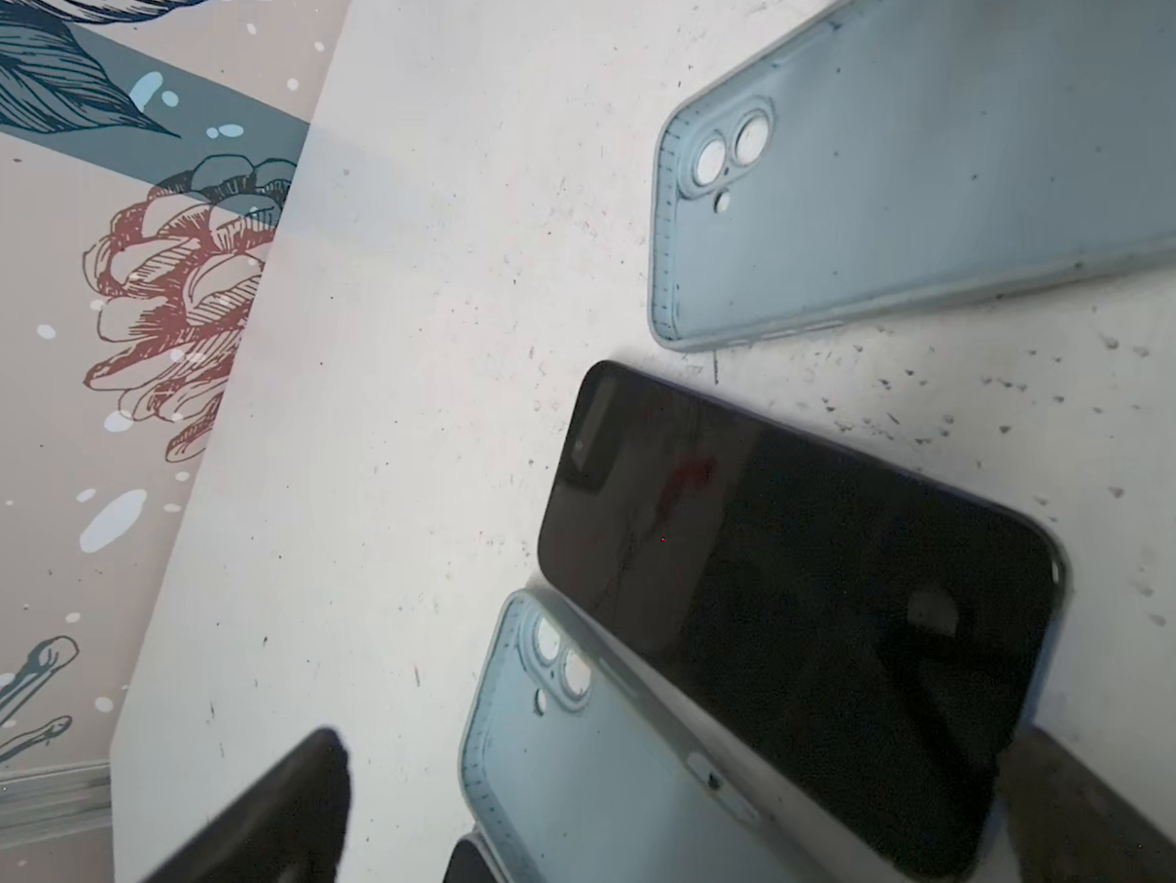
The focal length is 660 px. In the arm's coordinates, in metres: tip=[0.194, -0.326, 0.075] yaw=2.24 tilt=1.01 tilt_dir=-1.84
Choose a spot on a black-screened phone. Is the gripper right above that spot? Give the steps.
Black-screened phone: at (833, 596)
Spot straight below the gripper: (871, 707)
Gap right in the picture ≈ -0.006 m
Gap up in the picture ≈ 0.021 m
Picture right, in the arm's axes = (cos(yaw), sin(yaw)) = (cos(2.24), sin(2.24)) = (-0.620, 0.784)
Picture up, in the arm's axes = (-sin(yaw), cos(yaw)) = (-0.784, -0.620)
Move = gap right × picture right + gap up × picture up = -0.006 × (-0.620, 0.784) + 0.021 × (-0.784, -0.620) = (-0.013, -0.018) m
Goal = tip + move = (0.194, -0.326) + (-0.013, -0.018) = (0.181, -0.344) m
Length of the move = √((-0.013)² + (-0.018)²) = 0.022 m
Lined up (within 0.02 m)? 0.022 ≥ 0.02, so no
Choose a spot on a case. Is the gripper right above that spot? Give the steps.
Case: at (1040, 117)
Spot straight below the gripper: (871, 707)
Gap right in the picture ≈ 0.050 m
Gap up in the picture ≈ 0.113 m
Picture right, in the arm's axes = (cos(yaw), sin(yaw)) = (cos(2.24), sin(2.24)) = (-0.620, 0.784)
Picture up, in the arm's axes = (-sin(yaw), cos(yaw)) = (-0.784, -0.620)
Move = gap right × picture right + gap up × picture up = 0.050 × (-0.620, 0.784) + 0.113 × (-0.784, -0.620) = (-0.120, -0.031) m
Goal = tip + move = (0.194, -0.326) + (-0.120, -0.031) = (0.074, -0.357) m
Length of the move = √((-0.120)² + (-0.031)²) = 0.124 m
Lined up (within 0.02 m)? 0.124 ≥ 0.02, so no
